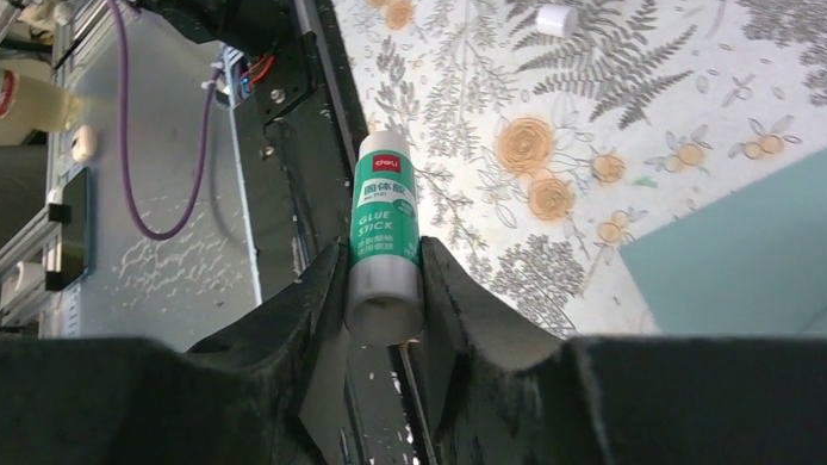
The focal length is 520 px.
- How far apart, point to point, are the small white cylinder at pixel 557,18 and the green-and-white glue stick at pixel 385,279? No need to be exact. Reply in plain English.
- As the crow flies, the small white cylinder at pixel 557,18 to the green-and-white glue stick at pixel 385,279 is 27 centimetres.
